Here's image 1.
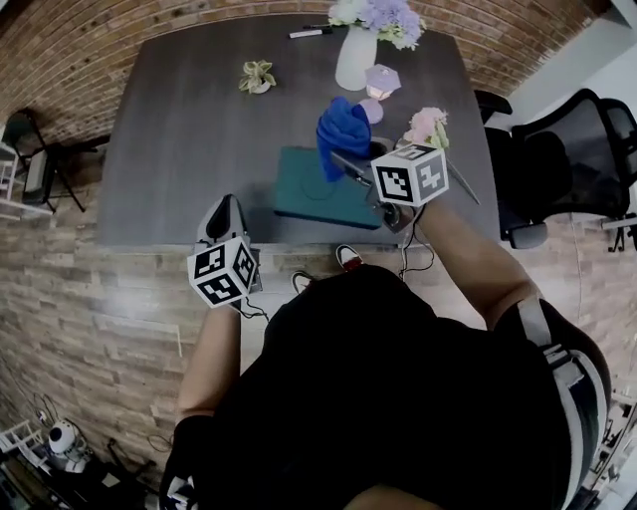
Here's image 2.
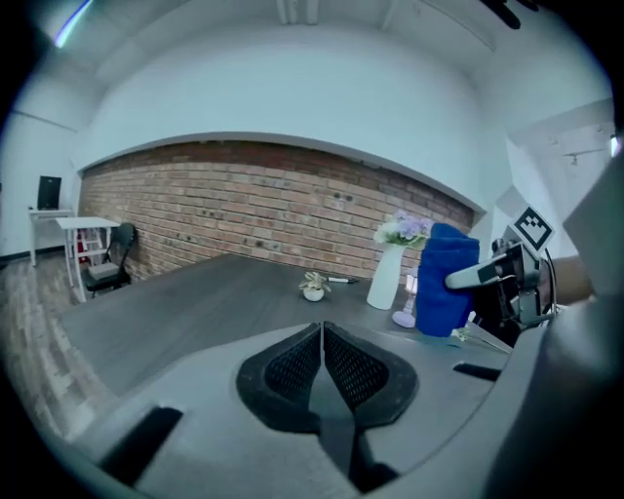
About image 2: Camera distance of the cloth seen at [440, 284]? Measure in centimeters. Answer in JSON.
{"estimate_cm": 17.8}
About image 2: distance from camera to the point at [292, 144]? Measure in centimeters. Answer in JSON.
{"estimate_cm": 69.5}
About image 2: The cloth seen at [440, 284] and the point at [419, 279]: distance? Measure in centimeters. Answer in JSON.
{"estimate_cm": 3.2}
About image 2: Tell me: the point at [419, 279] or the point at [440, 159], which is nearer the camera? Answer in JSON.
{"estimate": "point at [419, 279]"}
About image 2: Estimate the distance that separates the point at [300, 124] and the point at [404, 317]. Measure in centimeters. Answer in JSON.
{"estimate_cm": 92.6}
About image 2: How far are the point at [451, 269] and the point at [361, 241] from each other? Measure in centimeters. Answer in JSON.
{"estimate_cm": 66.4}
